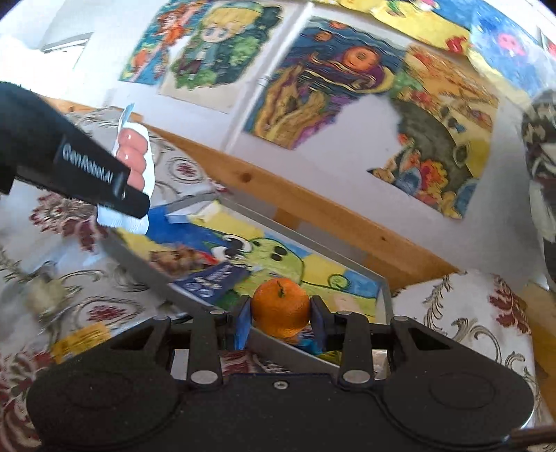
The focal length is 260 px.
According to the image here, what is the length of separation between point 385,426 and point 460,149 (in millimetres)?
599

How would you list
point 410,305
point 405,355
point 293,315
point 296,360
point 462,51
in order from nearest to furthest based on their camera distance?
point 405,355 < point 293,315 < point 296,360 < point 410,305 < point 462,51

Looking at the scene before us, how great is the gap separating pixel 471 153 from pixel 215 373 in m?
0.623

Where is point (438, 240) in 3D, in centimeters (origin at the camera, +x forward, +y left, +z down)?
(48.7, -33.9, 0.1)

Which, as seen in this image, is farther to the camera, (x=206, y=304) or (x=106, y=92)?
(x=106, y=92)

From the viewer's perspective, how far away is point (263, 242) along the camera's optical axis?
17.47 inches

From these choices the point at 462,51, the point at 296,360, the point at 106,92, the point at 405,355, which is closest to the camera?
the point at 405,355

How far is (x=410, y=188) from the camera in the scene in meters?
0.490

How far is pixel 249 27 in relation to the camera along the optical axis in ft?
1.694

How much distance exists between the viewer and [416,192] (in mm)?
488

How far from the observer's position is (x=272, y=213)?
49.7cm

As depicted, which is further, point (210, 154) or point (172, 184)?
point (210, 154)

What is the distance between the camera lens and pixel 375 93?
0.477 meters

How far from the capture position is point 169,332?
0.081 meters

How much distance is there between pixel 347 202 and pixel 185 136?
1.415ft

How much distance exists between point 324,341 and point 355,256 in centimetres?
38.8

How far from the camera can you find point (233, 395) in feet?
0.165

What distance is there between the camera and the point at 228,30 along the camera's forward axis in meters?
0.530

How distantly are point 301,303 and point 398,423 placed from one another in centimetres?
9.6

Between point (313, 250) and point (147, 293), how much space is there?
0.286 meters

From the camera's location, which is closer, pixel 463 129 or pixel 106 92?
pixel 463 129

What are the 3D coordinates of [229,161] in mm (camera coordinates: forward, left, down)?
(504, 105, -159)

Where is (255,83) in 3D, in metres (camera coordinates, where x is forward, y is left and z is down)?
(0.534, 0.059, -0.369)
